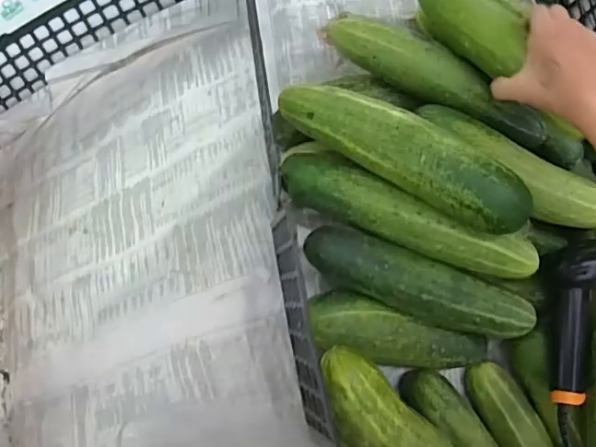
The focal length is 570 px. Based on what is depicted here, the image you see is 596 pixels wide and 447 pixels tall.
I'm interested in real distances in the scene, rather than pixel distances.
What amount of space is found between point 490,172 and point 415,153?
0.06 m

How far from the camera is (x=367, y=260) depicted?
0.45m

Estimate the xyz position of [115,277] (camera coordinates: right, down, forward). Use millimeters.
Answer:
(-202, 58, 601)

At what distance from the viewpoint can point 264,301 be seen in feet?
1.76

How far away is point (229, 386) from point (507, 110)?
14.40 inches

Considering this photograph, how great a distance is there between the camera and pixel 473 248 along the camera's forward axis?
0.45 m

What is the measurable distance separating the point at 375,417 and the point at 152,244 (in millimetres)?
302

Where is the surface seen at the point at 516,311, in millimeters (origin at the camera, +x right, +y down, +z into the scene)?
(194, 79, 476)

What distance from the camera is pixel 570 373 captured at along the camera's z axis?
1.528 feet

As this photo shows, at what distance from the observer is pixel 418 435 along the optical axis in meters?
0.43

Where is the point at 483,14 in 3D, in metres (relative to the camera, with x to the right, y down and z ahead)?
(0.155, -0.178, 0.441)

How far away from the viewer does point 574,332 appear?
1.546 feet

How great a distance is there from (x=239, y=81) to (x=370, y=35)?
0.685 feet

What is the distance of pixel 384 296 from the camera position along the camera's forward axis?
463mm

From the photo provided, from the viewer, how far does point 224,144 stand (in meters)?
0.60

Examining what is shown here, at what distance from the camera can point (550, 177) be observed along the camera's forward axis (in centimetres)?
48.1

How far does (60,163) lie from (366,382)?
520mm
